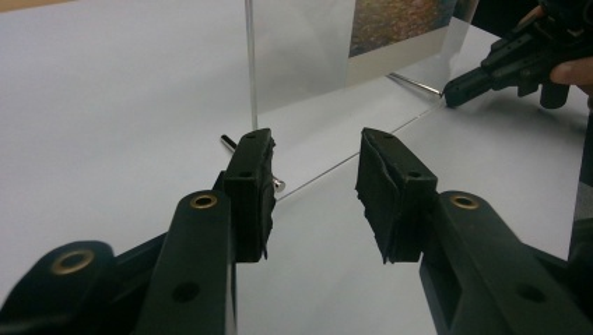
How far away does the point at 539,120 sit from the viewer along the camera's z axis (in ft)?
1.12

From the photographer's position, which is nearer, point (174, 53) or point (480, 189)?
point (480, 189)

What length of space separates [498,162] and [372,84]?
143mm

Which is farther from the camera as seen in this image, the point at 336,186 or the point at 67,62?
the point at 67,62

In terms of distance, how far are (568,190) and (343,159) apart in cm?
20.8

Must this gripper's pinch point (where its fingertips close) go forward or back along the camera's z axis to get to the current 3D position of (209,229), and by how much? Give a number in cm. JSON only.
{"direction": "back", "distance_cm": 4.3}

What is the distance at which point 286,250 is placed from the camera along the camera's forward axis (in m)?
0.18

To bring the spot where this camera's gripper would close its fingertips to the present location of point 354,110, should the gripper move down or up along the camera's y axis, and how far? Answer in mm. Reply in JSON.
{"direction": "up", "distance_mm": 49}

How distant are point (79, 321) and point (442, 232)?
0.07 meters

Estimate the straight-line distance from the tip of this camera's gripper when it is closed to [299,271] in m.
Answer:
0.09

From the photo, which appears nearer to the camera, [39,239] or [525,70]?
[39,239]

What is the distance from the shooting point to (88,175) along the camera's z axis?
0.627ft

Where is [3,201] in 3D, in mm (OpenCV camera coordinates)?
(-165, 19, 170)

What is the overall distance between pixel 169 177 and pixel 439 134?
0.24m

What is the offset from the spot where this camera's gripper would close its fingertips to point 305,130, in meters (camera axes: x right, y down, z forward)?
(0.003, -0.027, 0.149)

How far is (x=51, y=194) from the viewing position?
178 millimetres

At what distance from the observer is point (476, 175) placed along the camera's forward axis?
0.26m

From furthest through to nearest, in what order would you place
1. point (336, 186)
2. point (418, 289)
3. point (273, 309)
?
point (336, 186) → point (418, 289) → point (273, 309)

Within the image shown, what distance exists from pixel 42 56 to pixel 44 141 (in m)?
0.11

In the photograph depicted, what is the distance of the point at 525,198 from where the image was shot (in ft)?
0.82

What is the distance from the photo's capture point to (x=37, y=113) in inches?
8.53

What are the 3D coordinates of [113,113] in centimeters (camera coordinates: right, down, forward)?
(-14.0, -4.1, 23.0)

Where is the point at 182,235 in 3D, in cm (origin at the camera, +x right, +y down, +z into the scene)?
(-2.4, 1.4, 6.4)

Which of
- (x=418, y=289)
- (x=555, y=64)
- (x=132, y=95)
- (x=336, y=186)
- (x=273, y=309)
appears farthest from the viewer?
(x=555, y=64)

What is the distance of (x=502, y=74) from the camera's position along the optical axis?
290mm

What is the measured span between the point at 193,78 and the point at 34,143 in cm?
12.8

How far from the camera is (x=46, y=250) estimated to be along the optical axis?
0.16m
